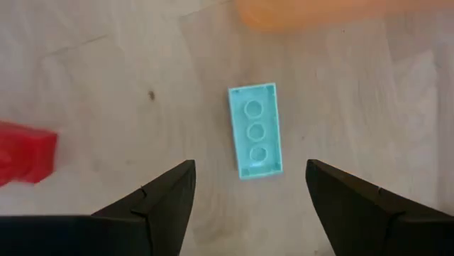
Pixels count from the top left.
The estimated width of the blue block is 1.2 inches.
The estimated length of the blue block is 2.5 inches.
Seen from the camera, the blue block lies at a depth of 6.1 inches.
